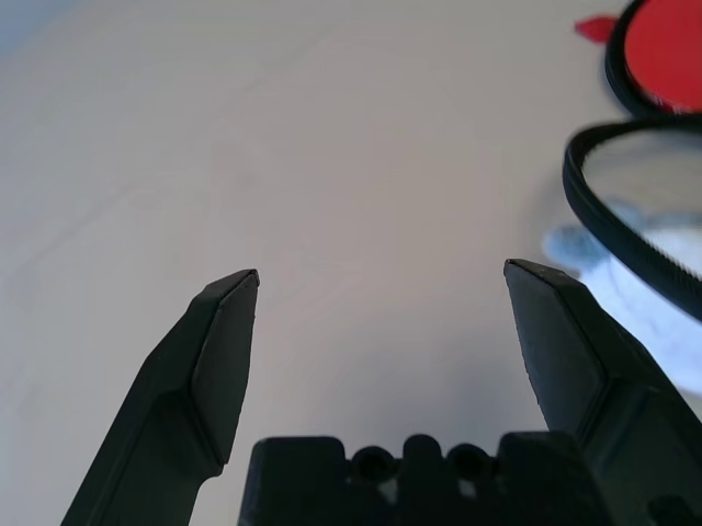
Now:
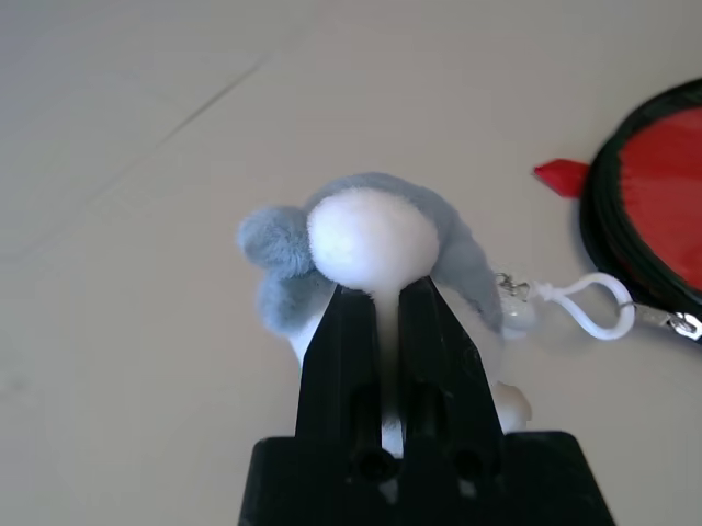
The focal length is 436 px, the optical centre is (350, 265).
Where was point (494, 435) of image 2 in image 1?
on the gripper
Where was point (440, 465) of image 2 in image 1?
on the gripper
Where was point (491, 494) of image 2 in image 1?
on the gripper
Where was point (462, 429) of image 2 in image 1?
on the gripper
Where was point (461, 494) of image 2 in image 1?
on the gripper
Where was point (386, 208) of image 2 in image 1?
out of view
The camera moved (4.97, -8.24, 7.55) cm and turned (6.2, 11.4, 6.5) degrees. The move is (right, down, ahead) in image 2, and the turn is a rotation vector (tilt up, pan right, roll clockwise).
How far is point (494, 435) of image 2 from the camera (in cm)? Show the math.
In image 1: it moves with the camera, so can't triangulate
Estimated depth ≈ 6.8 cm
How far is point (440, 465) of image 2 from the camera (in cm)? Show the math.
In image 1: it moves with the camera, so can't triangulate
Estimated depth ≈ 5.9 cm
